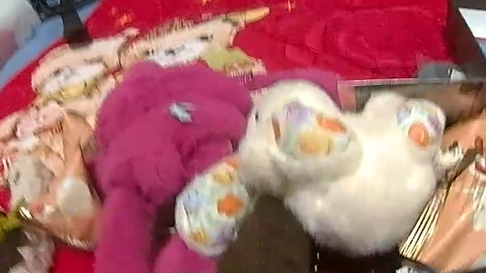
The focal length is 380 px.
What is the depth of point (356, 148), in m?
0.12
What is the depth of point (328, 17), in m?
0.38
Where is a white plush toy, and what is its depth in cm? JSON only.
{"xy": [355, 177], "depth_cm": 12.0}
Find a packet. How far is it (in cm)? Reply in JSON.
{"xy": [472, 230], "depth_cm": 11.9}
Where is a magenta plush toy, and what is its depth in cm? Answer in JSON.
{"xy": [166, 124], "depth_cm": 17.2}
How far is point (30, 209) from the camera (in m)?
0.18
